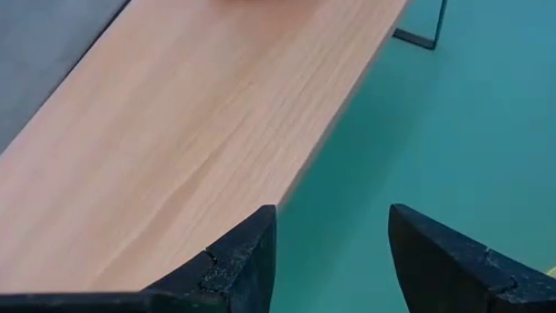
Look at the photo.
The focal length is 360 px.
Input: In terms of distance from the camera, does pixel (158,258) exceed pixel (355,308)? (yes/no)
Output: No
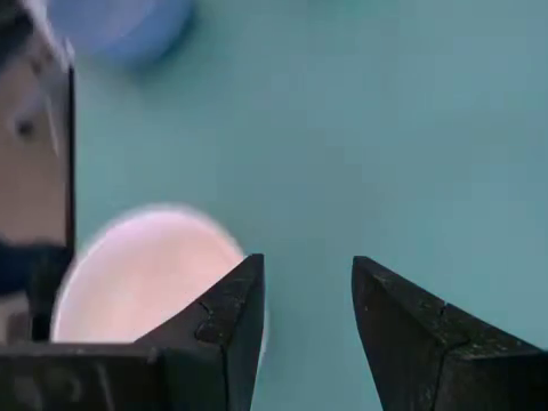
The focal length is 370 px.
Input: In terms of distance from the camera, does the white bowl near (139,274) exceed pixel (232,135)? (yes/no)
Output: No
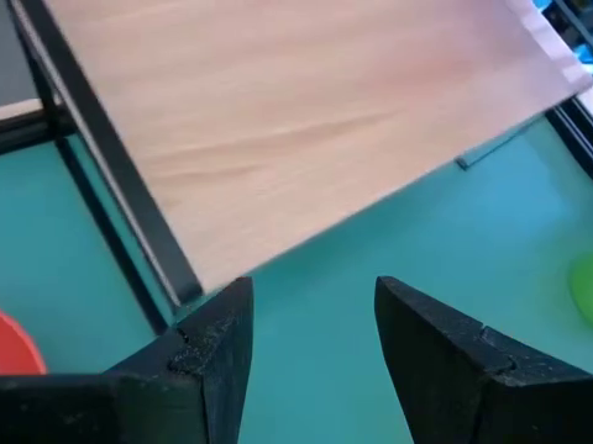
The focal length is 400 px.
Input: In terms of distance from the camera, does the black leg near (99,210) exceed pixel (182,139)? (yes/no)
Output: Yes
